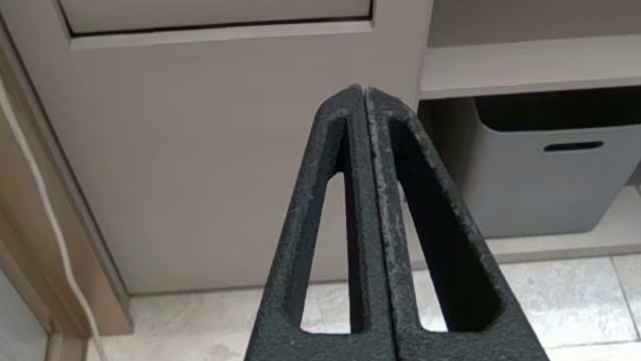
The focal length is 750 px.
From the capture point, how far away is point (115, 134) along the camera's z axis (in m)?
0.84

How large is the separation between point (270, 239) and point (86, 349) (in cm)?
34.2

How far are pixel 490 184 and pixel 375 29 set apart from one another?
405 mm

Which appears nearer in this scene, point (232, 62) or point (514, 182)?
point (232, 62)

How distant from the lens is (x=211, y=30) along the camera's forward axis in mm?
741

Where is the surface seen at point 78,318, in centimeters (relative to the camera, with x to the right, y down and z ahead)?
(-35.3, 19.8, 108.6)

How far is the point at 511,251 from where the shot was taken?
1.21 meters

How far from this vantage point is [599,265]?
1.24 meters

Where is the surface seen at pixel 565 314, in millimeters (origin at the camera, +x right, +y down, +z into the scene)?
(378, 207, 1189)

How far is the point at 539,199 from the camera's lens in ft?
3.65

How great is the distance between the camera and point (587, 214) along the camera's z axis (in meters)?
1.17

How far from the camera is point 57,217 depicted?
2.902ft

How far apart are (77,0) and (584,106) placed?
29.87 inches

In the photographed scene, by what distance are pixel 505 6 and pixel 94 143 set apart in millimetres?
529

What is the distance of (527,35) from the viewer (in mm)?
909

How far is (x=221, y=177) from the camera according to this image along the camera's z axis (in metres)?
0.94

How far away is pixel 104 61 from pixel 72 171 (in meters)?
0.21

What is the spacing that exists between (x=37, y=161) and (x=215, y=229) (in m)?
0.30

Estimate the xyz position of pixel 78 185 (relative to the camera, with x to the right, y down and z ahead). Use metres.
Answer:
(-0.301, 0.005, 0.919)
